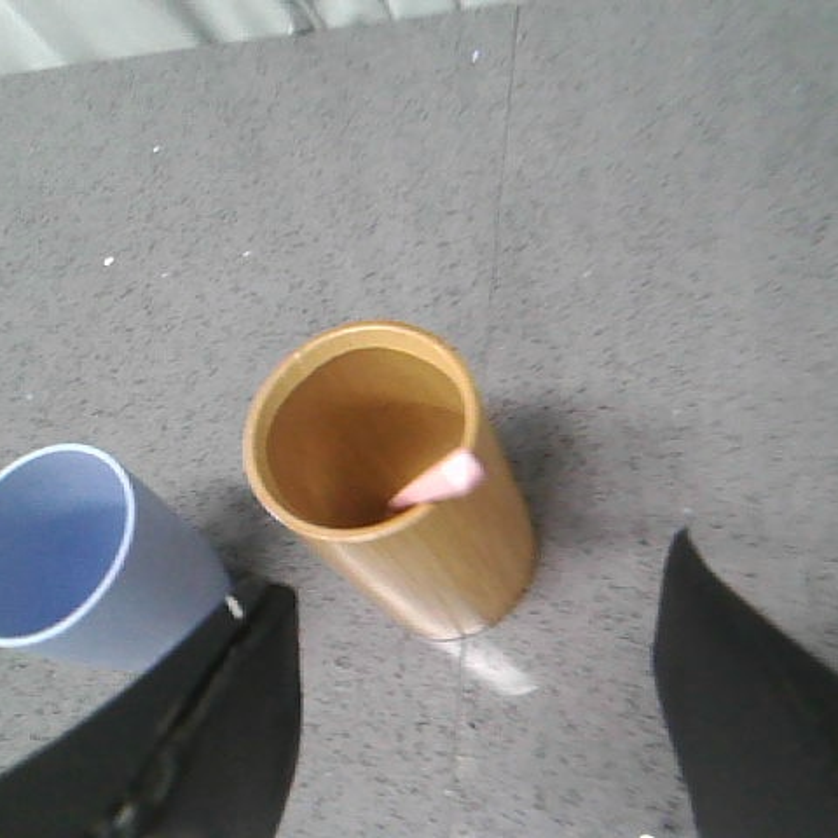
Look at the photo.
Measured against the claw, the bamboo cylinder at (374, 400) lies left.
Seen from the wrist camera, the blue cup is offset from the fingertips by 17 cm left.
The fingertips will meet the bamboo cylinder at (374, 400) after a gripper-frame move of 4 cm left, 5 cm down and 22 cm forward.
